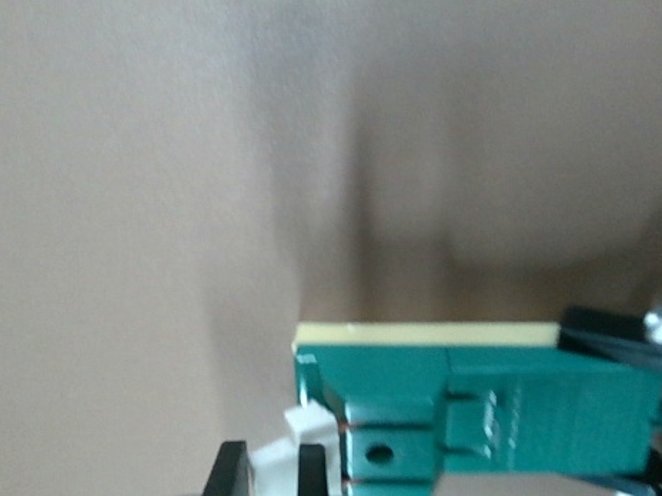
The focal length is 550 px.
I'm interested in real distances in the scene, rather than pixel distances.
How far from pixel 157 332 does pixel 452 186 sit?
122 mm

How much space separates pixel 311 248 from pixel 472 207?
0.056 m

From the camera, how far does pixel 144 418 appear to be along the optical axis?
222 millimetres

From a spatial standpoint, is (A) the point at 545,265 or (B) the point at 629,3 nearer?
(B) the point at 629,3

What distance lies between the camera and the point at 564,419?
0.580 feet

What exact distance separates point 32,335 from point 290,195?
12.0 cm

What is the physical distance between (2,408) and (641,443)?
0.245 meters

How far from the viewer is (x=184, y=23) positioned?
0.574 ft

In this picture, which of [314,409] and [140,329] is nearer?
[314,409]

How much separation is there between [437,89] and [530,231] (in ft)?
0.186

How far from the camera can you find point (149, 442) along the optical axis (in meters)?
0.225

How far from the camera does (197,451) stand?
8.86 inches

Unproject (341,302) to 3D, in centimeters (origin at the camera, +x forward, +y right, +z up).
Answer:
(20.1, 0.4, -2.0)

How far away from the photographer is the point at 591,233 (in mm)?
188

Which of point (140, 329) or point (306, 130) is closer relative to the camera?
point (306, 130)

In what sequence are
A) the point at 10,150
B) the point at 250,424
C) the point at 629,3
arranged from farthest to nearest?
the point at 250,424
the point at 10,150
the point at 629,3

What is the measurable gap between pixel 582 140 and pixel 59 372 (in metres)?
0.212

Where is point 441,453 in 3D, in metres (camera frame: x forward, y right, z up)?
(0.176, 0.036, -0.066)

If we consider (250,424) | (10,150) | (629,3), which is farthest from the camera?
(250,424)

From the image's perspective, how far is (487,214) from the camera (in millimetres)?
188

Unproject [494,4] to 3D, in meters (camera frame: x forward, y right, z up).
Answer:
(0.169, 0.048, 0.072)

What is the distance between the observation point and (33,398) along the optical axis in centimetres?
22.2

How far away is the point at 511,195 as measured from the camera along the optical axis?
0.185 m
